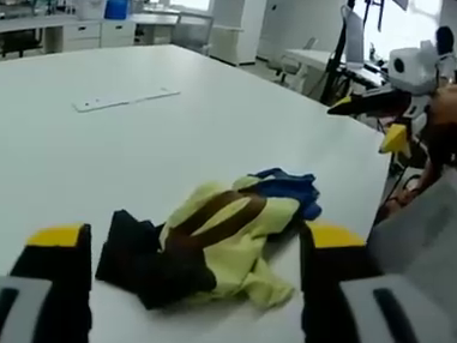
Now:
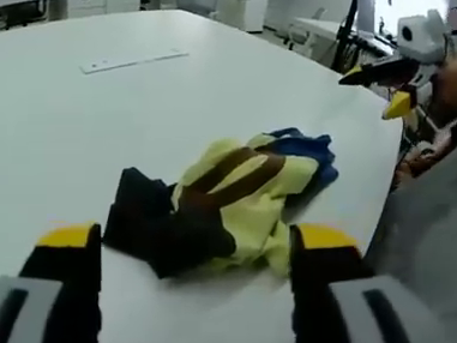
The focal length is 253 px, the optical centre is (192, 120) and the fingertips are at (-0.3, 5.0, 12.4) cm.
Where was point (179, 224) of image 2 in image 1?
[166, 262]
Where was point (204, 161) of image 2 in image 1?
[189, 204]
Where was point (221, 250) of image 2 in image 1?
[203, 285]
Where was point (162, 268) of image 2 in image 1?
[150, 300]
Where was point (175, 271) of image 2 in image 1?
[162, 303]
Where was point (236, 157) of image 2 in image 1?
[220, 201]
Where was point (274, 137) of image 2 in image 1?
[258, 178]
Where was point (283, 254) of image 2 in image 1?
[262, 289]
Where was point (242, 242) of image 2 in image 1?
[223, 279]
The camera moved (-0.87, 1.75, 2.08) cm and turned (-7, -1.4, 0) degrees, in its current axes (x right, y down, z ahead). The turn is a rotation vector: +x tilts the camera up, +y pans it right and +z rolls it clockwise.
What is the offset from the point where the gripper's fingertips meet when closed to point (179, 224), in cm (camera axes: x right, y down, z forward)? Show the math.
Same point in image 1: (166, 262)
Lens distortion: too large to triangulate
Depth by eye ≈ 20.2 cm
Right of the camera ≈ -1.1 cm
Down from the camera ≈ 8.9 cm
From the fingertips = (right, down, depth) - fingertips = (-1.1, 8.9, 20.2) - (-0.3, 5.0, 12.4) = (-0.8, 3.9, 7.8) cm
Would closing now pinch that exact spot? no
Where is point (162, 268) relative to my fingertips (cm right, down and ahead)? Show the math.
Same point in image 1: (150, 300)
Lens distortion: too large to triangulate
Depth by eye ≈ 17.8 cm
Right of the camera ≈ -2.4 cm
Down from the camera ≈ 11.9 cm
From the fingertips = (right, down, depth) - fingertips = (-2.4, 11.9, 17.8) - (-0.3, 5.0, 12.4) = (-2.1, 6.9, 5.4) cm
Would closing now pinch that exact spot? no
